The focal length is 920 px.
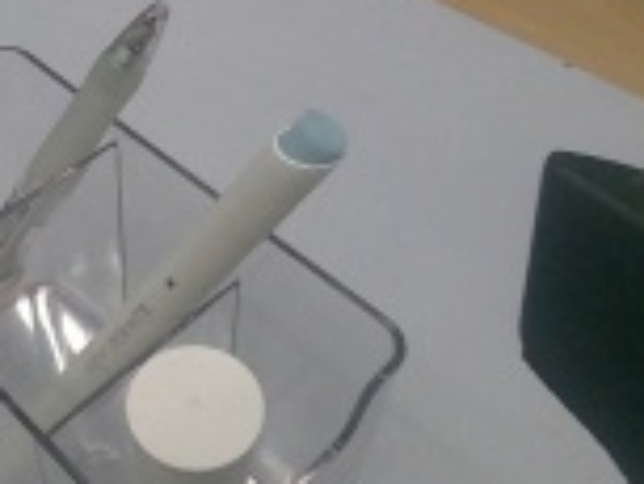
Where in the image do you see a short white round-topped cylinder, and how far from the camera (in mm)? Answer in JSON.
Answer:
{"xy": [191, 452], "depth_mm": 173}

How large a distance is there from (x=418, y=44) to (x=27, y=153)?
0.21m

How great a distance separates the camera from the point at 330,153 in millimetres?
173

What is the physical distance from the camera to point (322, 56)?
1.286ft

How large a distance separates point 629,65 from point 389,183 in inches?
6.04

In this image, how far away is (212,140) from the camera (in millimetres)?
354

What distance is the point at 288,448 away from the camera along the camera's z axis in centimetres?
23.7

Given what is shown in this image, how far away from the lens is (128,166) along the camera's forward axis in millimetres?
216

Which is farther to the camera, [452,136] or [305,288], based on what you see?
[452,136]

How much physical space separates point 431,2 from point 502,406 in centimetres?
20.1

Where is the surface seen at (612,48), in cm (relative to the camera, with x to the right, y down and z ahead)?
(12.8, -8.9, 44.7)

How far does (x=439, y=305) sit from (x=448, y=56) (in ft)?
0.42

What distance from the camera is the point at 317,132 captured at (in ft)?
0.57

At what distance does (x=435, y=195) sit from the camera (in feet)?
1.15

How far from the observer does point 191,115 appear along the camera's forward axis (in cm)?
36.1

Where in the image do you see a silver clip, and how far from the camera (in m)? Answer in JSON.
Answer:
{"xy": [73, 136], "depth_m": 0.204}

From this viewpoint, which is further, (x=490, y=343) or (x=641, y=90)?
(x=641, y=90)

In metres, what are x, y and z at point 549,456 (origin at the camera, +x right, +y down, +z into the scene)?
(0.062, 0.060, 0.290)

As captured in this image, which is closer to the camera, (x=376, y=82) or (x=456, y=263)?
(x=456, y=263)
